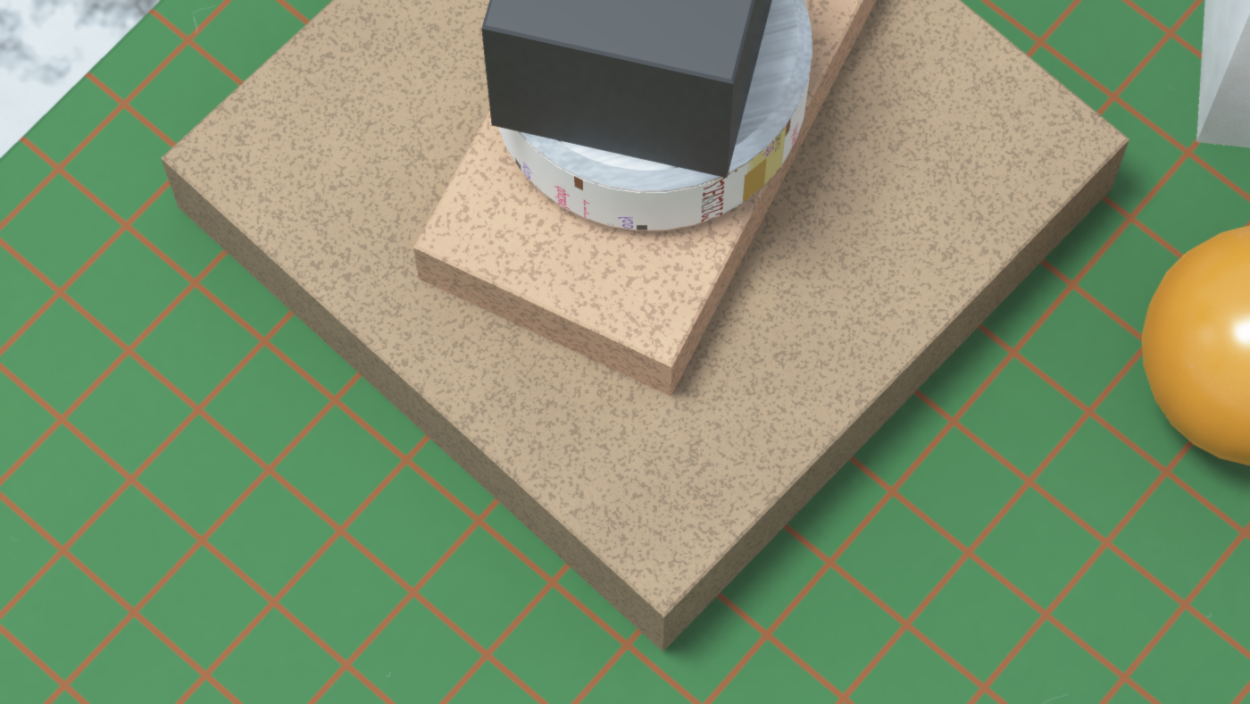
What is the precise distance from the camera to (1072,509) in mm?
869

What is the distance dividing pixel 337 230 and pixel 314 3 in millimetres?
96

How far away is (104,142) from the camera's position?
90.9cm

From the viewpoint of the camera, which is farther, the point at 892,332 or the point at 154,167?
the point at 154,167

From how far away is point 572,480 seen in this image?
83.4 cm

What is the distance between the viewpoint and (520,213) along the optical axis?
0.835 meters

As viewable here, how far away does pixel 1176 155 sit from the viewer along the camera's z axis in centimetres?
90.6

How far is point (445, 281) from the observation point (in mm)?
845

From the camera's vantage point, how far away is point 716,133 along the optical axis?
0.775 meters

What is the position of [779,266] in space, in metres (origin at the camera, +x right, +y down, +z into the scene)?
(0.042, -0.023, 0.855)

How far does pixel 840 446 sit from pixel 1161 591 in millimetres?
99

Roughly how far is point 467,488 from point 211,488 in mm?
71

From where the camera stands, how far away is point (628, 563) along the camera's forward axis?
0.826 metres

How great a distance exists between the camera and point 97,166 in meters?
0.906

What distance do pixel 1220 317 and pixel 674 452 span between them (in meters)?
0.149

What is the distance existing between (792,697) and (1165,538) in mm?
114

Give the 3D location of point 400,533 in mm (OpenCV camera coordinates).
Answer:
(-62, 50, 867)

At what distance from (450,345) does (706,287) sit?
73 millimetres

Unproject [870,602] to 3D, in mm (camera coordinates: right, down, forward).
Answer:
(68, 69, 860)
